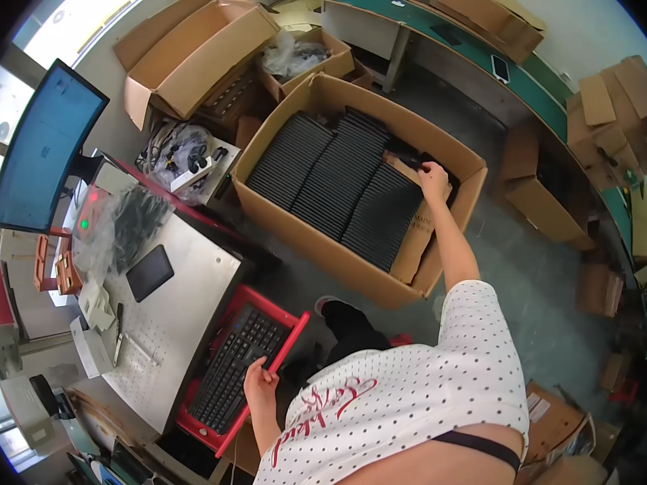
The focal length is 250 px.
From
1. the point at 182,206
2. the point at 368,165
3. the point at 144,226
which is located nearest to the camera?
the point at 144,226

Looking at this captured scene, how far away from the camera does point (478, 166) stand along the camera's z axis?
2.021 ft

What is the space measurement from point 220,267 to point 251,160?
13.75 inches

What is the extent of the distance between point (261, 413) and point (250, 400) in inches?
1.24

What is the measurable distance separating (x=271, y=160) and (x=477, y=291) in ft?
2.14

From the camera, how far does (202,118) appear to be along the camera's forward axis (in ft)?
3.26

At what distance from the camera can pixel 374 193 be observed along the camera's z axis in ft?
2.36

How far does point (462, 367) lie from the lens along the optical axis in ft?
0.58

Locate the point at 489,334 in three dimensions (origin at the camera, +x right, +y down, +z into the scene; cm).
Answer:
(16.7, 9.1, 19.6)

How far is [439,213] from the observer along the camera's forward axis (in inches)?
17.35

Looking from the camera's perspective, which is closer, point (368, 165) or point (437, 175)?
point (437, 175)

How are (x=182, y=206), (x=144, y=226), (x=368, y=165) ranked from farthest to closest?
1. (x=182, y=206)
2. (x=368, y=165)
3. (x=144, y=226)

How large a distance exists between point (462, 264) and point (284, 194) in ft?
1.71

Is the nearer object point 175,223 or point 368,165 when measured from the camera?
point 175,223

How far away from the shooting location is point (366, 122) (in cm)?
72.5

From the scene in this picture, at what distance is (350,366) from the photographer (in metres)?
0.38

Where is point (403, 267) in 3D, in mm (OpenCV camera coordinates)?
(243, 76, 720)

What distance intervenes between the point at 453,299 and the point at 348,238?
0.41 m

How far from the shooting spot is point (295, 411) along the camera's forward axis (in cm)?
38.5

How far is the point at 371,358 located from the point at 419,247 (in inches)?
18.65

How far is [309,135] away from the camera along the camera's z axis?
72.5 cm

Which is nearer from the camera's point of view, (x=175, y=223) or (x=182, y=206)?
(x=175, y=223)

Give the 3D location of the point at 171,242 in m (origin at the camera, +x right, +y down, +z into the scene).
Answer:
(-0.370, -0.003, 0.523)
